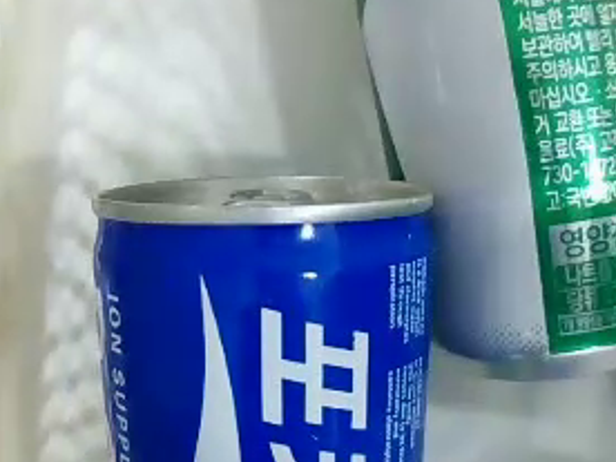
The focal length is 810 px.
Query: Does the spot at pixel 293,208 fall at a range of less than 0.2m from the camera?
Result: yes
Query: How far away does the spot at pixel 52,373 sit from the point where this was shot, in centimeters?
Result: Roughly 17.3cm from the viewpoint.
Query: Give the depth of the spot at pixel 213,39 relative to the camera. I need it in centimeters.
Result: Around 16.5cm.
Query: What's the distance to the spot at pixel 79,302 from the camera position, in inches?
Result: Maybe 6.8in.
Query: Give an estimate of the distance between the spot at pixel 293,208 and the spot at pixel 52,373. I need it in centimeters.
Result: Approximately 9.7cm.
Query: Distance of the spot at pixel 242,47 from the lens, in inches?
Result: Roughly 6.5in.
